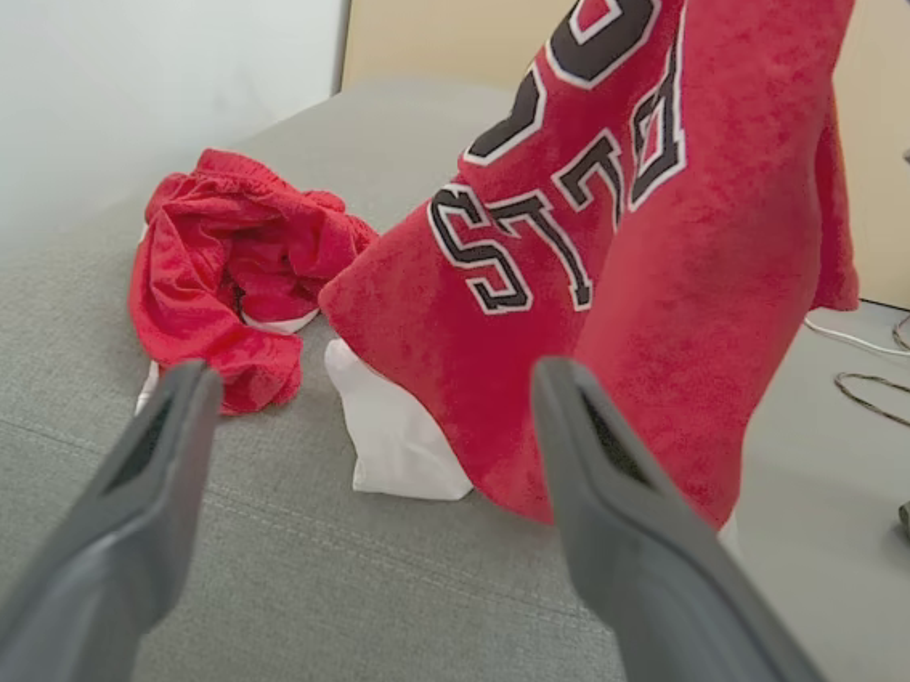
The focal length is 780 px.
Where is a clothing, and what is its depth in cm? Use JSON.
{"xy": [251, 241], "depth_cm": 47.8}
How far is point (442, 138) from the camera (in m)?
0.85
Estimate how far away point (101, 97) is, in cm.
96.6
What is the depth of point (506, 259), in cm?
30.8
